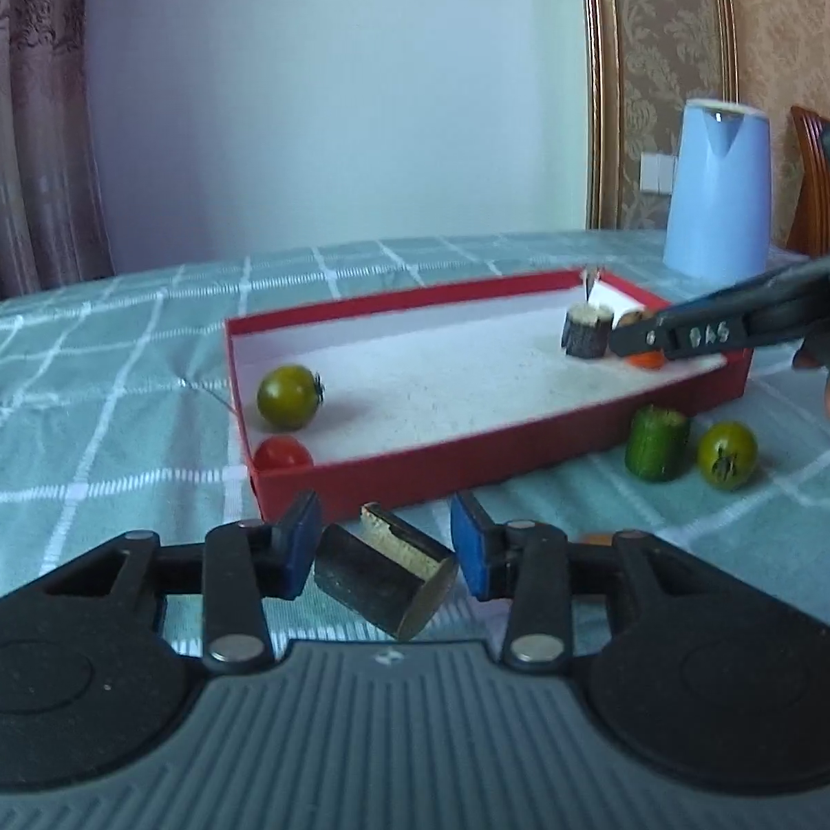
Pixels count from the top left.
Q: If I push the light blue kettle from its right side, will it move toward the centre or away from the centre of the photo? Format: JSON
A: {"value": "toward the centre"}
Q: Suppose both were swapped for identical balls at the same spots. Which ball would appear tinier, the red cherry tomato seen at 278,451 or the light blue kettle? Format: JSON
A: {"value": "the light blue kettle"}
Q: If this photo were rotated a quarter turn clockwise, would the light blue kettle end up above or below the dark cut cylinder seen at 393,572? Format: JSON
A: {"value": "below"}
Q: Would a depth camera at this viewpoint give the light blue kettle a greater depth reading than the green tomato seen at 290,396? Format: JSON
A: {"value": "yes"}
